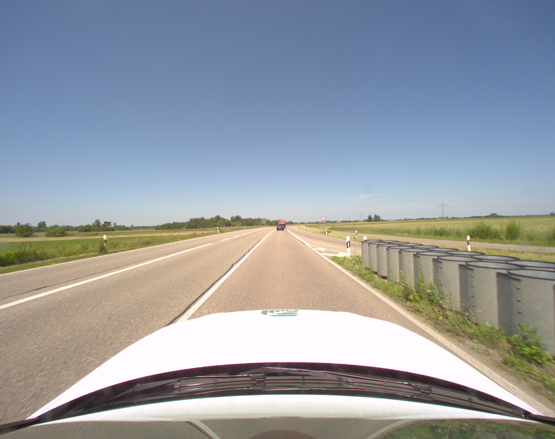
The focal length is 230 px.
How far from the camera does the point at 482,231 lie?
58.5ft

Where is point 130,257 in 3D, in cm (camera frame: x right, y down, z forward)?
(-716, 184, 1112)

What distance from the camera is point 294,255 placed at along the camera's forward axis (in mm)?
10927

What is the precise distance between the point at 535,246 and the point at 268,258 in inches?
642

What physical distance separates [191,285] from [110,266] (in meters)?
5.38

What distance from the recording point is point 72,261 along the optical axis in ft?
33.8

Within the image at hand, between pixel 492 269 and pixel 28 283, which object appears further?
pixel 28 283

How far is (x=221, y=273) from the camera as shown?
7.13 meters

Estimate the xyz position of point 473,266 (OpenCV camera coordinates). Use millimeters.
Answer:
(2771, 657, 3252)

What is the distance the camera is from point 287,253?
11.6 m

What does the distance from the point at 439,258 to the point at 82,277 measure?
9.48 metres

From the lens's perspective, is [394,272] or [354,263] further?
[354,263]

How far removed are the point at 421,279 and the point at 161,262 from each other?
9.15m

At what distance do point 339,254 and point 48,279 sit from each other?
10903mm

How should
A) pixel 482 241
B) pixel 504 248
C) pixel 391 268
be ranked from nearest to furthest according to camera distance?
pixel 391 268 < pixel 504 248 < pixel 482 241

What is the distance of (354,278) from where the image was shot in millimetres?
6373

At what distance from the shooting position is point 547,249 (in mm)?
12706

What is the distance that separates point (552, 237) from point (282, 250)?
54.9ft

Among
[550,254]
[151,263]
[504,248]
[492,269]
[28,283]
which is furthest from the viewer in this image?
[504,248]

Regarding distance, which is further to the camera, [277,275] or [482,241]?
[482,241]

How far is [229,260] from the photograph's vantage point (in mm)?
9421

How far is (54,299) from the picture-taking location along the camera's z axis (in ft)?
15.8

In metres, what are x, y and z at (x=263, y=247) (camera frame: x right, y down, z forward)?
(-0.91, 1.78, 14.91)
